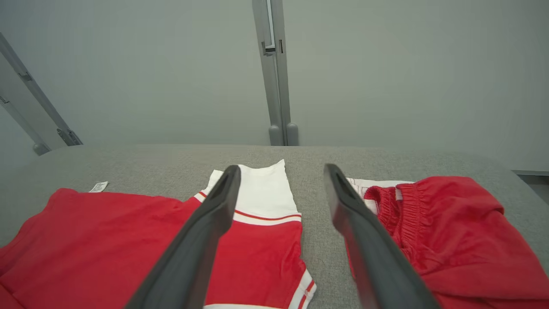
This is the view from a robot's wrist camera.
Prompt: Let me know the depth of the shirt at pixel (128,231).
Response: 10 inches.

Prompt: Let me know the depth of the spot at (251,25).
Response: 20 inches.

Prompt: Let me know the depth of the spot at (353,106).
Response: 23 inches.

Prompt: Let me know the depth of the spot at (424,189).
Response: 9 inches.

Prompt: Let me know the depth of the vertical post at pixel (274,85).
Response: 23 inches.

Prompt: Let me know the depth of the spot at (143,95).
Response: 26 inches.

